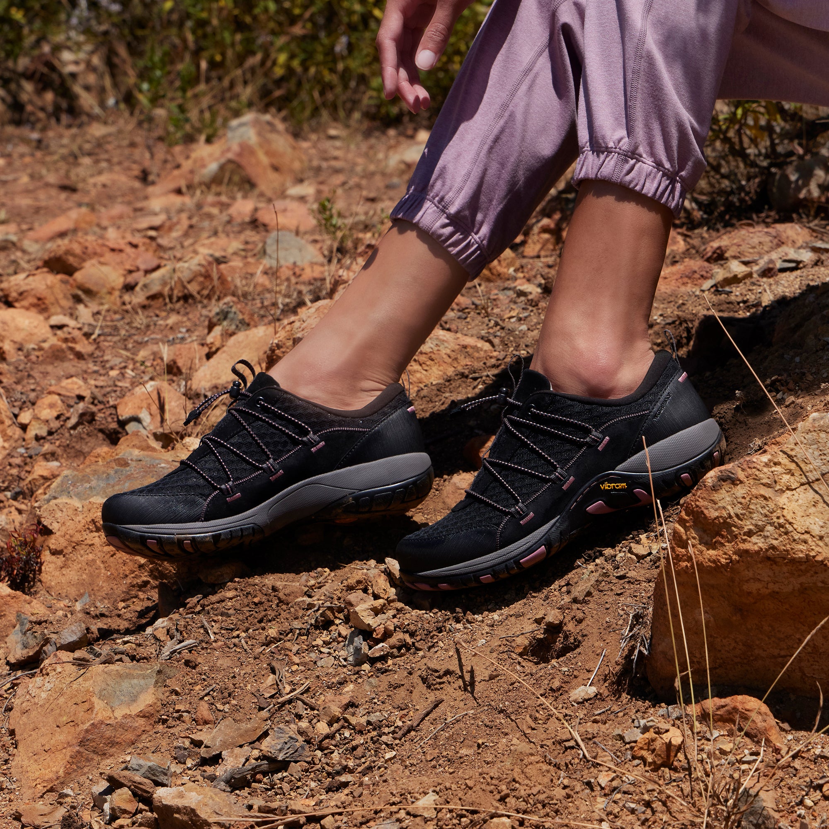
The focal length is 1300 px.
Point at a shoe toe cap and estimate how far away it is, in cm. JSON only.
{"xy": [150, 509], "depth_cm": 102.3}
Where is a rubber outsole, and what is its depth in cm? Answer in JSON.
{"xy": [260, 529], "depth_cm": 104.7}
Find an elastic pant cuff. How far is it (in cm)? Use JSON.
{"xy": [631, 175], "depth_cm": 95.6}
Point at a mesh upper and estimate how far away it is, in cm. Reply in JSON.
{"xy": [248, 446], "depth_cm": 105.8}
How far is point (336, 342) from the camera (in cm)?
106.3
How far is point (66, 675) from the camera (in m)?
0.99
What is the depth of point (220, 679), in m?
0.98
